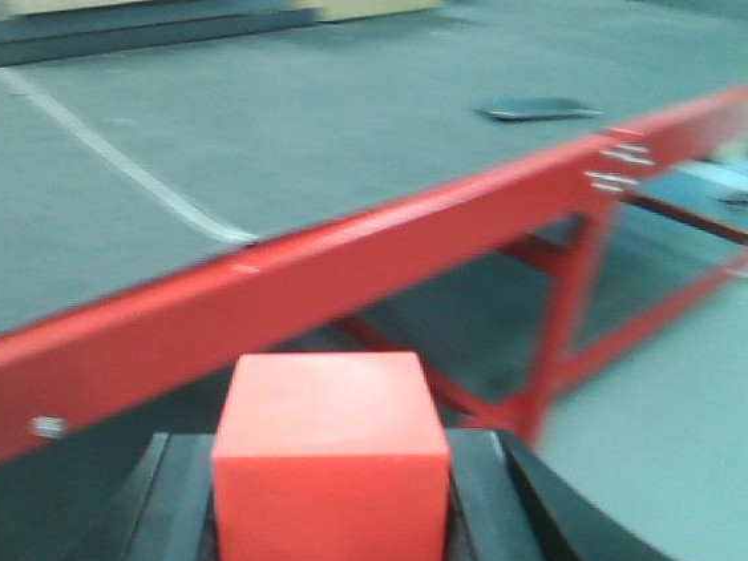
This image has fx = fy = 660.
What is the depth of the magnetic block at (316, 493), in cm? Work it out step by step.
Actual size ≈ 3.4 cm
Endpoints: (214, 493), (449, 493)
Size in the image = 449 - 214 = 235 px
Depth = focal length · actual size / size in the image = 660 · 3.4 / 235 = 9.5 cm
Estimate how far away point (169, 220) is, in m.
0.714
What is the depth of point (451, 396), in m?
1.451
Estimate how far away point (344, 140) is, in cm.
93.1
